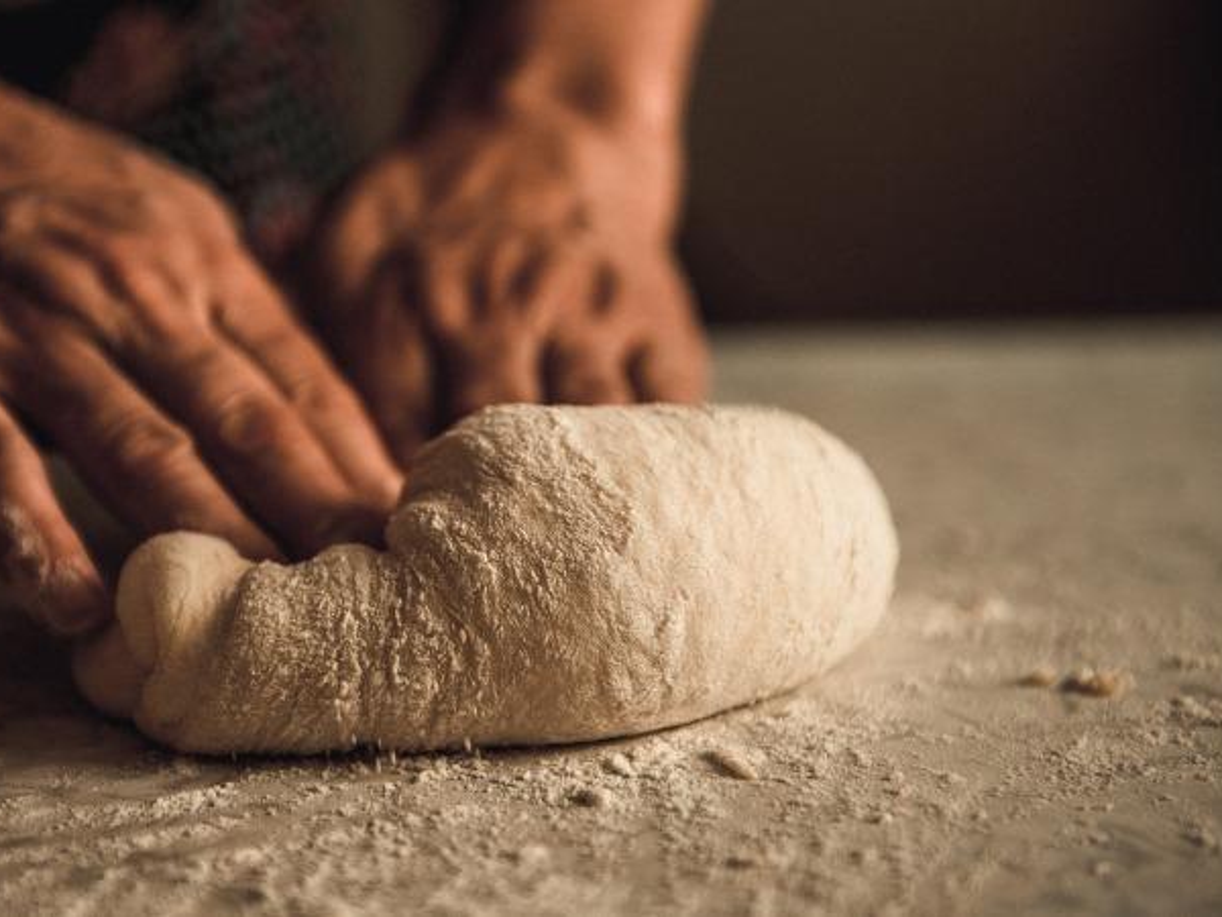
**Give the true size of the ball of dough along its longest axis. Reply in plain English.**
Around 22.0 centimeters, longest side.

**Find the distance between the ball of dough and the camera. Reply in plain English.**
About 52.5 centimeters.

